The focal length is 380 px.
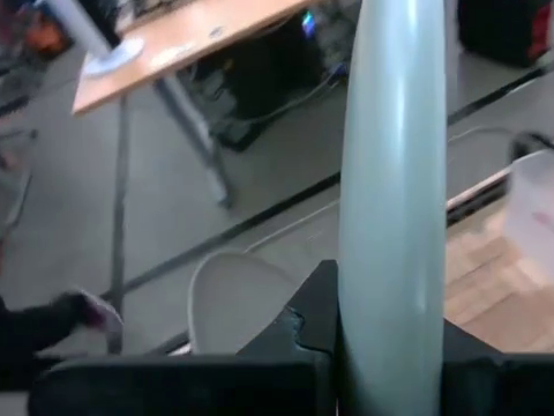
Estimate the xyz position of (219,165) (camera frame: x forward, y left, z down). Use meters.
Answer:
(2.185, 0.321, -0.241)

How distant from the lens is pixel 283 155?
2.132 meters

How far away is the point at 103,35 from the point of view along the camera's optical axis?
1.688 metres

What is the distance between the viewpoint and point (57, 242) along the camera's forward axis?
91.47 inches

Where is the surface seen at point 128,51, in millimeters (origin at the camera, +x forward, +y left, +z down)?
(1769, 669, -712)

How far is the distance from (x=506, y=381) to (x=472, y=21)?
8.395 feet

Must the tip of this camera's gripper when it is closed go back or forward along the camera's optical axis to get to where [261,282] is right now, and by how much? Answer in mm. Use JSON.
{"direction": "forward", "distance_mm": 291}

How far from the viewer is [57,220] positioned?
8.136ft

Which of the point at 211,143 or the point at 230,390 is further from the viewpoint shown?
the point at 211,143

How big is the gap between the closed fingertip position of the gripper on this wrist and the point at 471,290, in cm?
41.7

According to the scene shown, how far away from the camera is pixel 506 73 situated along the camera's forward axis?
6.513 feet

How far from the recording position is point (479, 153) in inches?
66.24

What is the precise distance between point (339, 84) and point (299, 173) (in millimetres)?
808

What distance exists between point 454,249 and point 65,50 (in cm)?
574.0

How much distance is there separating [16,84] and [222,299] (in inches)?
195.86

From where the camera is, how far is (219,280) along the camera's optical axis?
1.087ft

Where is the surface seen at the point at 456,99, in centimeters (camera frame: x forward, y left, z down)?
(198.1, -99.3, -59.8)

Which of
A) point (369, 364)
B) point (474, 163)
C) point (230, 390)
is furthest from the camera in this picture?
point (474, 163)

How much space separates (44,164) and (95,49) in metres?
1.732

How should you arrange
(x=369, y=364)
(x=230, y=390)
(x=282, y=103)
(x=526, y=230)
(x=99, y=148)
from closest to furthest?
(x=230, y=390)
(x=369, y=364)
(x=526, y=230)
(x=282, y=103)
(x=99, y=148)

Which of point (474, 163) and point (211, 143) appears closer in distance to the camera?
point (474, 163)

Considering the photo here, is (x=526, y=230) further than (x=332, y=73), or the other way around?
(x=332, y=73)

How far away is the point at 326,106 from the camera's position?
7.604ft

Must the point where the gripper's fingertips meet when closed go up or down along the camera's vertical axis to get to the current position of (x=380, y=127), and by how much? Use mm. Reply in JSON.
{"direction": "up", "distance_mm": 34}

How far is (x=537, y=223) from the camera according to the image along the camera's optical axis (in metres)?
0.355

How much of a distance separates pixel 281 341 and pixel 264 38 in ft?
7.779

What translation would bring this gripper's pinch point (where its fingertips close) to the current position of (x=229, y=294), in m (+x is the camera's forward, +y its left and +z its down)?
(0.227, 0.062, 0.056)
